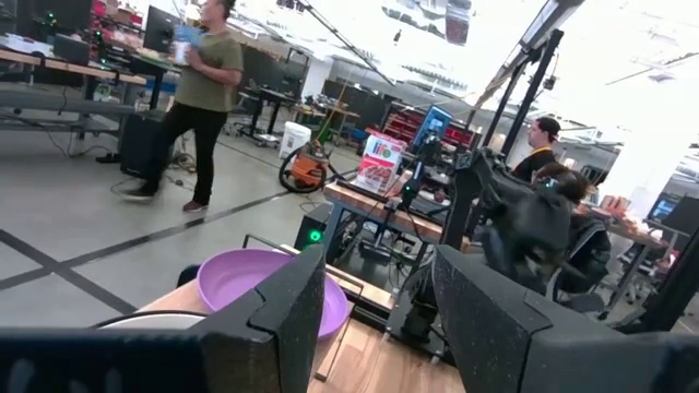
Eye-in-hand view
Question: Tell me the distance from the viewpoint to the purple plate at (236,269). A rough figure will do. Say it as you would aloud.
Answer: Forty-nine centimetres.

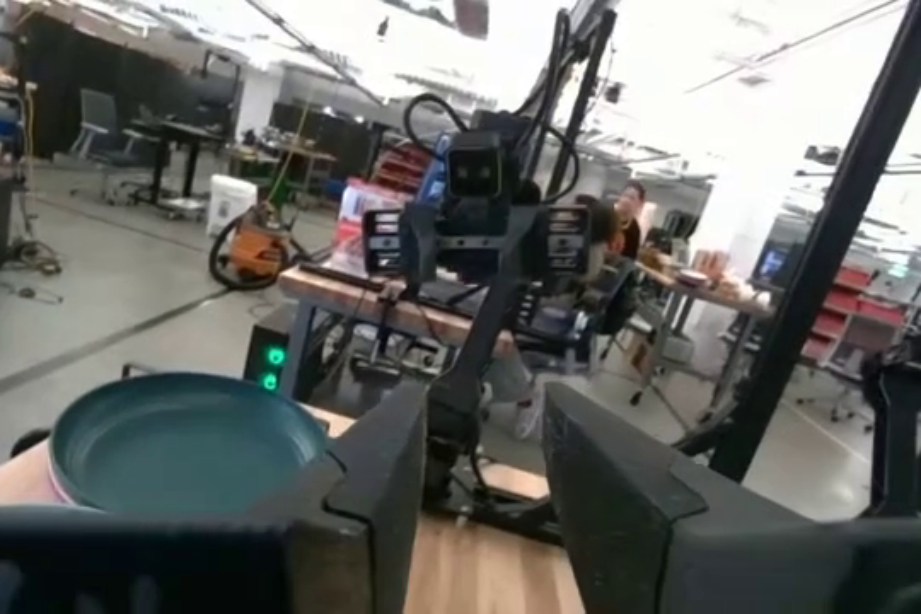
Question: Tell me the distance from the viewpoint to the teal plate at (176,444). A rough figure will do. Say it as you would aloud.
Answer: Forty-five centimetres.

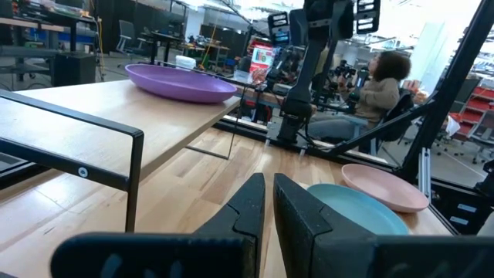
Question: Tell me the distance from the viewpoint to the purple plate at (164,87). A rough figure will do. Say it as you would aloud.
Answer: Thirty-eight centimetres.

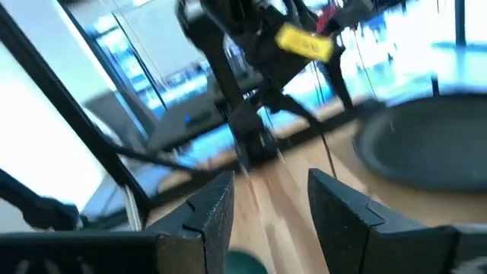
Question: Tell me the distance from the viewpoint to the black plate at (420,141). A rough figure will do. Say it as you would aloud.
Answer: Thirty-two centimetres.

